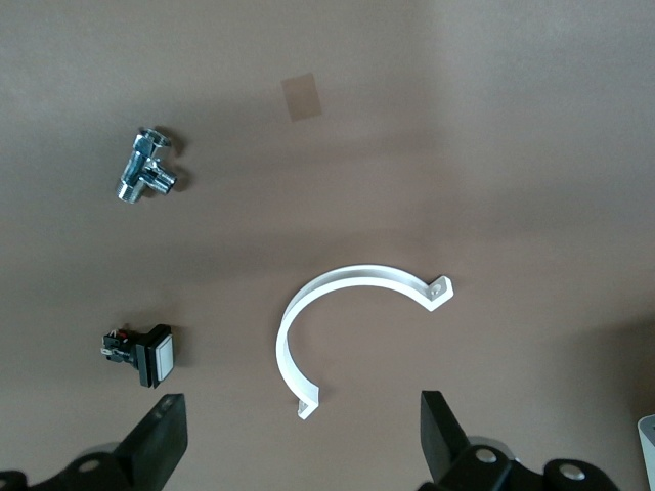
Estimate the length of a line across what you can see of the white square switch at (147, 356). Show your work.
True span ≈ 5.8 cm
Edge pixels: (112, 361), (173, 354)
Apparent span = √((173 − 112)² + (361 − 354)²) = 61 px
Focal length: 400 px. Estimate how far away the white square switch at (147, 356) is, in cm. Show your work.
Depth = focal length × true span ÷ apparent span = 400 × 5.8 ÷ 61 = 38.0 cm
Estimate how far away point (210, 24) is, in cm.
27.1
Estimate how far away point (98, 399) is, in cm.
41.5
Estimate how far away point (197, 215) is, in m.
0.329
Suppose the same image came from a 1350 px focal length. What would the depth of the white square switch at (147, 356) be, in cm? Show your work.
Depth = focal length × true span ÷ apparent span = 1350 × 5.8 ÷ 61 = 128.4 cm
